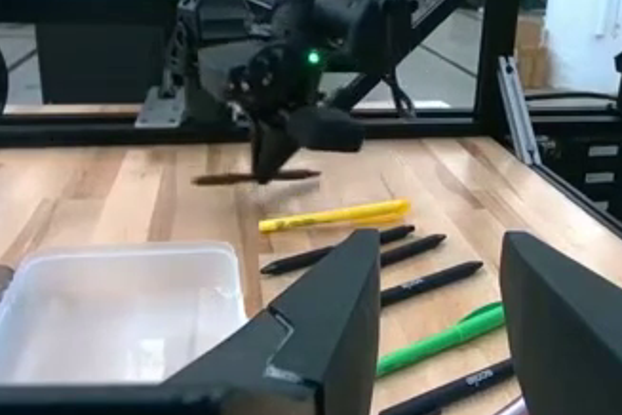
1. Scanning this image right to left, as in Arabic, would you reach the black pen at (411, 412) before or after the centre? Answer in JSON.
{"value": "before"}
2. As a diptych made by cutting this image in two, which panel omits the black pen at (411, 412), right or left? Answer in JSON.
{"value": "left"}
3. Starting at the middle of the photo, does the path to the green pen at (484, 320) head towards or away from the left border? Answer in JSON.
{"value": "away from"}
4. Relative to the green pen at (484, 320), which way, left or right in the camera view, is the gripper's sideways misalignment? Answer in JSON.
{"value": "left"}
